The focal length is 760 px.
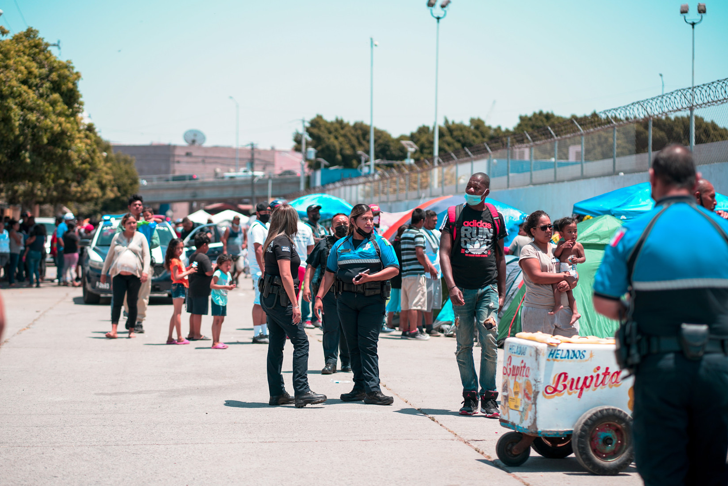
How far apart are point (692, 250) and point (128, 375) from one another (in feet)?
22.8

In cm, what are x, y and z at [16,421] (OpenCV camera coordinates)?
(-287, 148, 623)

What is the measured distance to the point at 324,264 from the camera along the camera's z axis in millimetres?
9160

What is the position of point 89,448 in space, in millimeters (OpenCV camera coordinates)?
(-1966, 1473, 5413)

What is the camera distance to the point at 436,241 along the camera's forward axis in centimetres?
1245

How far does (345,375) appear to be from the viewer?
8.87m

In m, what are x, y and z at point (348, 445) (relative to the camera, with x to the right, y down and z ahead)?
(-0.12, 1.49, 5.55)

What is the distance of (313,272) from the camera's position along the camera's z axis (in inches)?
358

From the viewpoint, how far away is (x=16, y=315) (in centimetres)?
1451

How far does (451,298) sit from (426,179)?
80.2 ft

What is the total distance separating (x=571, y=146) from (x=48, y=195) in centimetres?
3678

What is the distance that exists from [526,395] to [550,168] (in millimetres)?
16948

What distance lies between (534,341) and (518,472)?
2.77ft

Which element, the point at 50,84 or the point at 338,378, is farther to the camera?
the point at 50,84

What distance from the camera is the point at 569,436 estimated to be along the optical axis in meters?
5.06

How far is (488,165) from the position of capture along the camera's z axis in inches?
979

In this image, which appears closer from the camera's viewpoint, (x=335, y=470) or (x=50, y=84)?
(x=335, y=470)

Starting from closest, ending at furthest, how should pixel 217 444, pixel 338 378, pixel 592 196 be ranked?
pixel 217 444, pixel 338 378, pixel 592 196

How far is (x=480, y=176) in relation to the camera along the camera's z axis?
6.39m

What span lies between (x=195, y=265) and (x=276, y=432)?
5592 millimetres

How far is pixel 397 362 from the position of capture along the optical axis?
9.60m

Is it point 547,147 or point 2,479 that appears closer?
point 2,479

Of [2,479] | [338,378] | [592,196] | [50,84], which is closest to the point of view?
[2,479]
